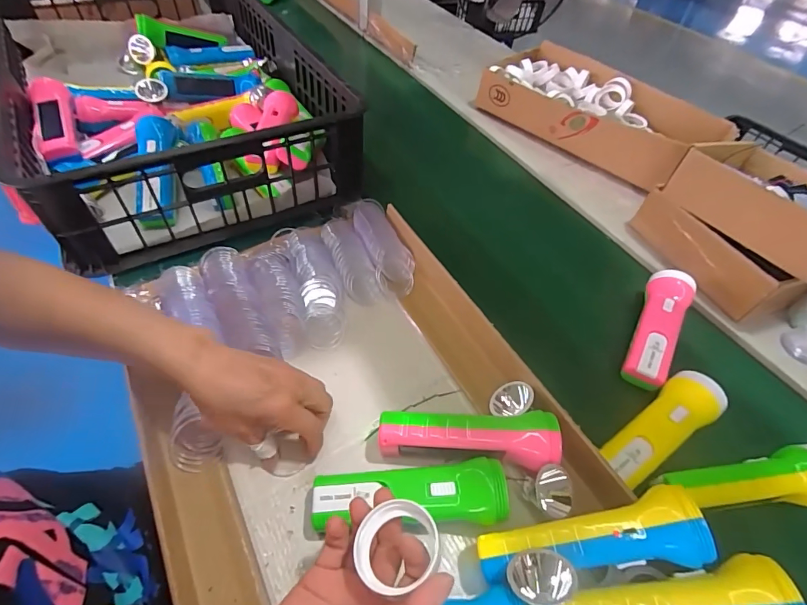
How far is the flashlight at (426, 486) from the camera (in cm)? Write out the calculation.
Opposite edges: (310, 499), (508, 490)
True size ≈ 16.7 cm
Apparent size = √((508 − 310)² + (499 − 490)²) = 198 px
Focal length ≈ 420 px
Distance = focal length × true size ÷ apparent size = 420 × 16.7 ÷ 198 = 35.4 cm
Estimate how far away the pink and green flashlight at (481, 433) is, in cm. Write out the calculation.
Opposite edges: (377, 441), (562, 442)
True size ≈ 16.9 cm
Apparent size = √((562 − 377)² + (442 − 441)²) = 185 px
Distance = focal length × true size ÷ apparent size = 420 × 16.9 ÷ 185 = 38.4 cm
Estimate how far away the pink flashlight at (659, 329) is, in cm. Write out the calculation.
Opposite edges: (678, 270), (638, 386)
True size ≈ 14.7 cm
Apparent size = √((678 − 638)² + (386 − 270)²) = 123 px
Distance = focal length × true size ÷ apparent size = 420 × 14.7 ÷ 123 = 50.2 cm
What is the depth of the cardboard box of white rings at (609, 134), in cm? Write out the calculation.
Opposite edges: (476, 97), (735, 136)
True size ≈ 49.6 cm
Apparent size = √((735 − 476)² + (136 − 97)²) = 262 px
Distance = focal length × true size ÷ apparent size = 420 × 49.6 ÷ 262 = 79.5 cm
